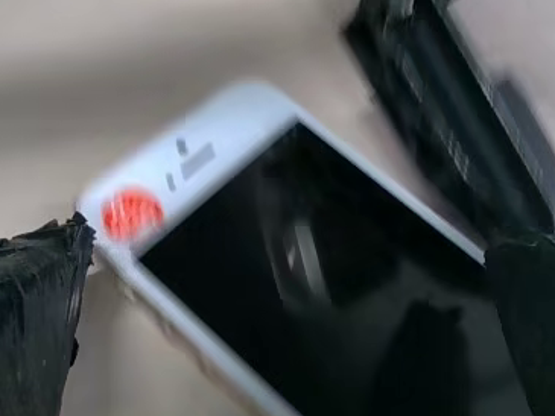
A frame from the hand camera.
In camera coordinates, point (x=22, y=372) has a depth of 7.1 cm.
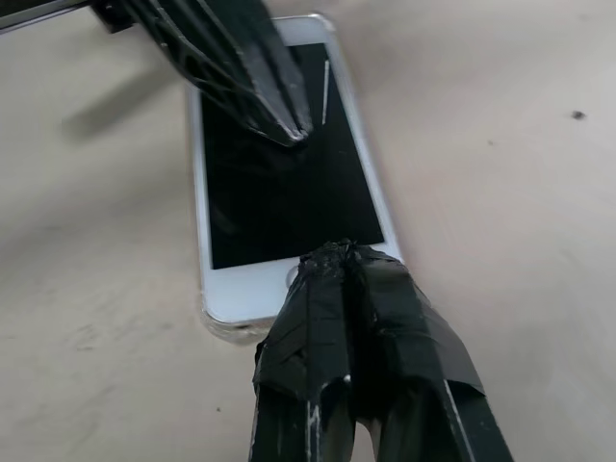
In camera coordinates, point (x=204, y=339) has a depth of 10.3 cm.
